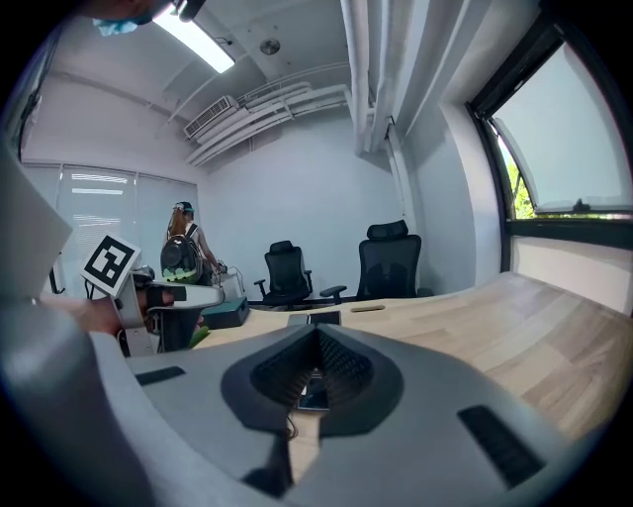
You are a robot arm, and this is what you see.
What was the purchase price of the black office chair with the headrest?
The price of the chair cannot be determined from the photo.
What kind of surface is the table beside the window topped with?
Light wood-grain surface
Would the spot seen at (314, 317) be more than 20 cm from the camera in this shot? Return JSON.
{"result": true}
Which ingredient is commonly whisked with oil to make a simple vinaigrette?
Vinegar
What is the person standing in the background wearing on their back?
A dark backpack
